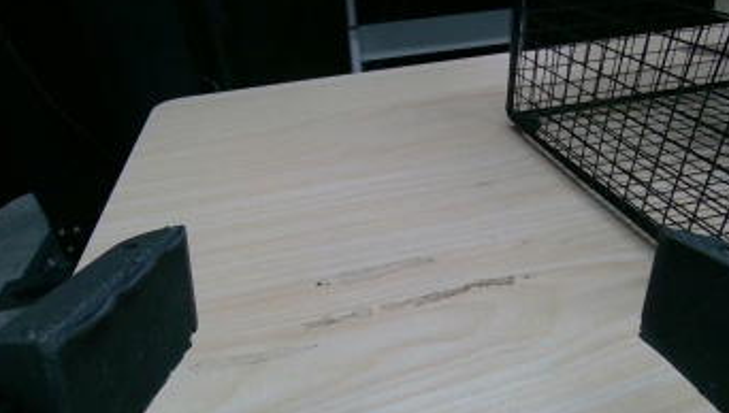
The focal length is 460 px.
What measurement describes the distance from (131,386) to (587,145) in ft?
0.974

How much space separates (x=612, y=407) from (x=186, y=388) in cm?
15.9

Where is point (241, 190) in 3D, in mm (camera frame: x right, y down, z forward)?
(-83, -11, 315)

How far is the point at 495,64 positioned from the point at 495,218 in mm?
280

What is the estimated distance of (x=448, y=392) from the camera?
0.554 feet

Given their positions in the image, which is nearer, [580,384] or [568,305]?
[580,384]

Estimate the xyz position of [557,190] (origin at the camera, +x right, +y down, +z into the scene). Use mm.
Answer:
(116, -10, 275)

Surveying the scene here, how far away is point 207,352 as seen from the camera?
198 millimetres

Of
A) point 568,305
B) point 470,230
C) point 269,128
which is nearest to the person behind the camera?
point 568,305

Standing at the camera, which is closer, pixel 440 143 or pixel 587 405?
pixel 587 405

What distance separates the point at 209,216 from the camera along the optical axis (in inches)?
11.48

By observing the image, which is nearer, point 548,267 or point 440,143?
point 548,267

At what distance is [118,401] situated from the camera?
0.210 ft

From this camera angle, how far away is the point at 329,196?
297mm

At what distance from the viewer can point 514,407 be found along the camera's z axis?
0.528 ft

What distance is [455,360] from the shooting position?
0.593ft

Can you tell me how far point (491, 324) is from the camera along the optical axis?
7.64 inches

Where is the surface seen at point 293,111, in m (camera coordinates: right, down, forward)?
(-0.065, -0.087, 0.428)

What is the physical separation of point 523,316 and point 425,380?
54 millimetres

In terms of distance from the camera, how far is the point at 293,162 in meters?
0.342

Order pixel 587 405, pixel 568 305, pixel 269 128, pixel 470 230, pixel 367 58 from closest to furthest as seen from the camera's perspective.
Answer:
pixel 587 405
pixel 568 305
pixel 470 230
pixel 269 128
pixel 367 58

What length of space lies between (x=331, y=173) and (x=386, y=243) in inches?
3.65

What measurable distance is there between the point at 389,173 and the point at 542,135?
120mm
